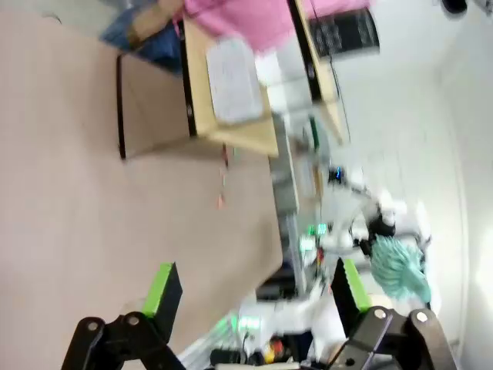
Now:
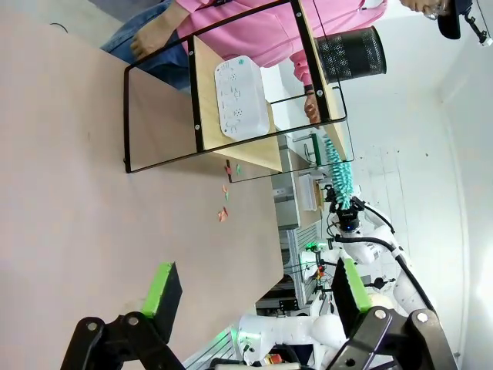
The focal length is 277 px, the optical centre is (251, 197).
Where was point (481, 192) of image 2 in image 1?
[480, 178]
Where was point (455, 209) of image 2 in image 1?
[455, 195]
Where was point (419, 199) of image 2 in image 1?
[418, 185]
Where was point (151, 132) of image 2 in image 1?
[145, 119]
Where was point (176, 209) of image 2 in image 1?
[171, 195]
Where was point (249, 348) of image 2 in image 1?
[249, 336]
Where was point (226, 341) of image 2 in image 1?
[226, 329]
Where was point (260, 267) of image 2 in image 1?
[259, 254]
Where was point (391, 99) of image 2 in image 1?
[389, 85]
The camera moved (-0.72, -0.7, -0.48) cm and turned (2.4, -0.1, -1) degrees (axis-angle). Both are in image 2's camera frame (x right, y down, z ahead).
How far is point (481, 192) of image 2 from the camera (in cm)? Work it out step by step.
Same point in image 1: (480, 178)
Lens distortion: too large to triangulate
Depth ~ 241.9 cm
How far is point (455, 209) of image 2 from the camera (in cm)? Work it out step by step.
Same point in image 1: (455, 195)
Lens distortion: too large to triangulate
Depth ~ 293.9 cm
